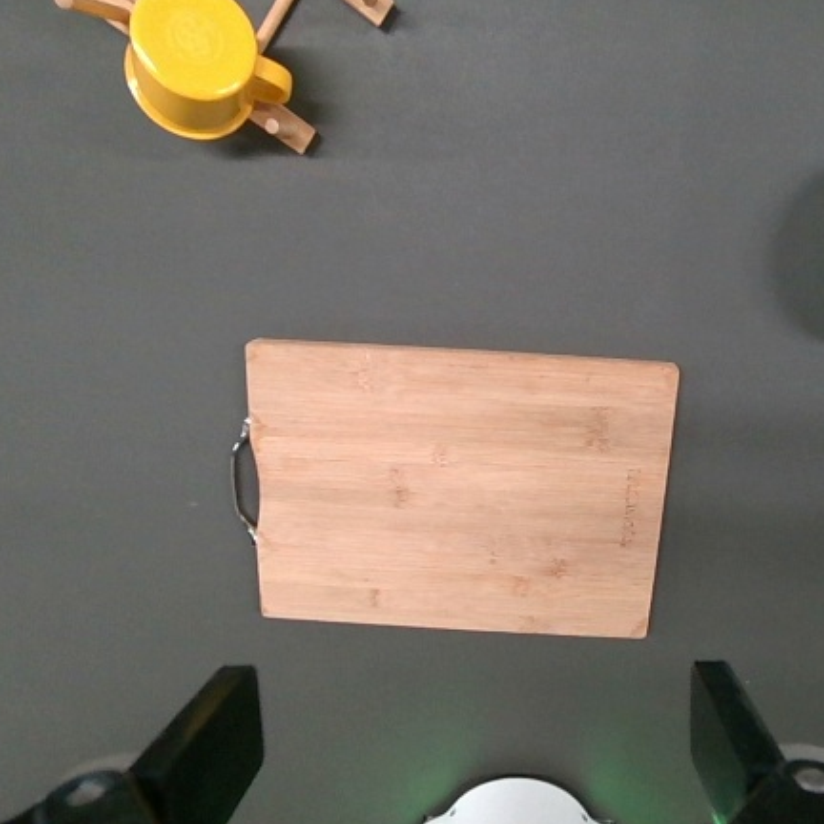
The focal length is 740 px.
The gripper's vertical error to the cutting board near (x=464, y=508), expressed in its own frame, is 0.038 metres down.
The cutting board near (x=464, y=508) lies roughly 0.438 metres from the fingertips.
